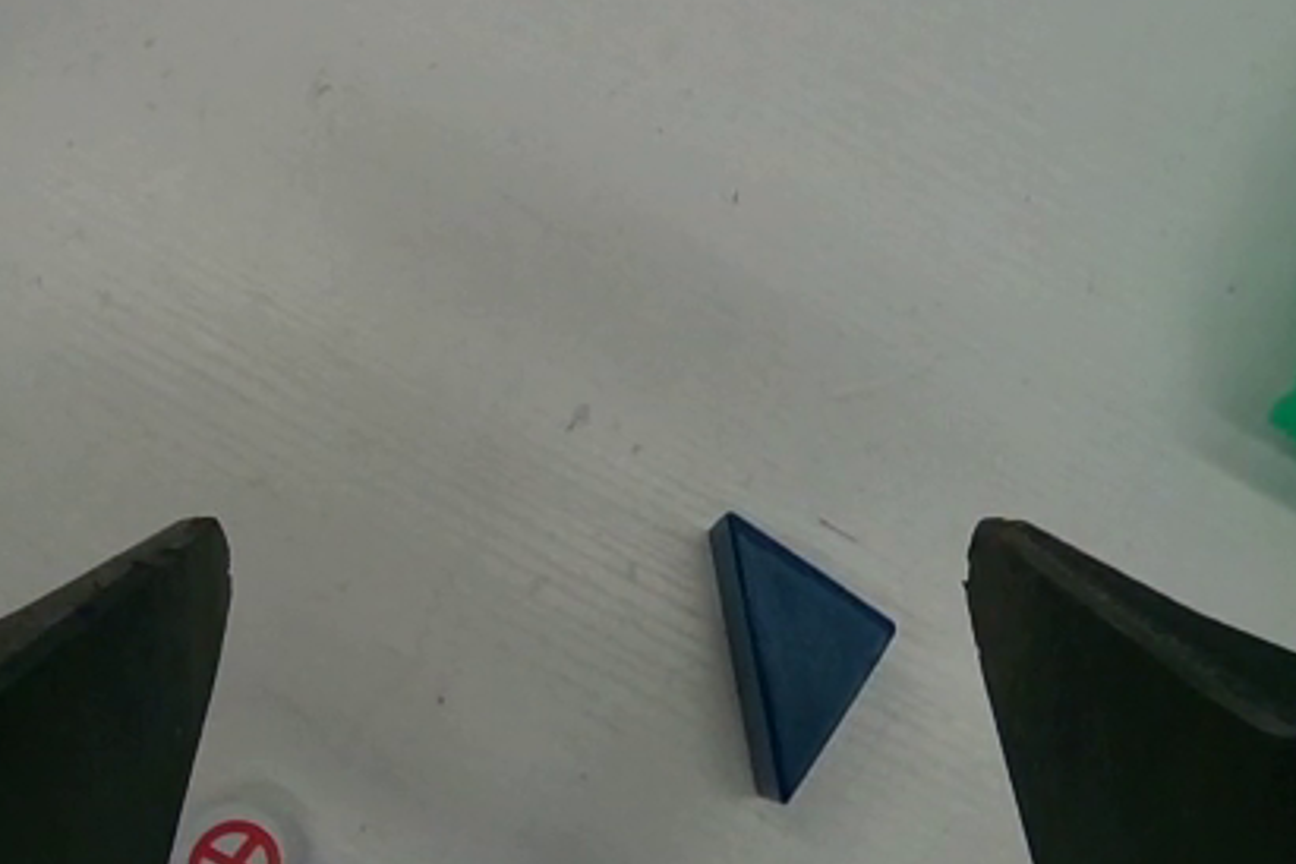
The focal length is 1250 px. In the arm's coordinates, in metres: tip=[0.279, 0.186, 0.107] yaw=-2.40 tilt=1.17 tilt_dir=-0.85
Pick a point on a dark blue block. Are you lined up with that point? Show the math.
Dark blue block: pixel (805, 638)
Going straight down, the gripper lands at: (586, 618)
Offset right in the image ≈ 0.041 m
Offset up in the image ≈ -0.007 m
Image right, in the arm's axes = (cos(yaw), sin(yaw)) = (cos(-2.40), sin(-2.40)) = (-0.737, -0.675)
Image up, in the arm's axes = (-sin(yaw), cos(yaw)) = (0.675, -0.737)
Move = offset right × image right + offset up × image up = 0.041 × (-0.737, -0.675) + (-0.007) × (0.675, -0.737) = (-0.035, -0.023) m
Goal = tip + move = (0.279, 0.186) + (-0.035, -0.023) = (0.244, 0.163) m
Distance to move = √((-0.035)² + (-0.023)²) = 0.042 m
Lined up (within 0.02 m)? 0.042 ≥ 0.02, so no
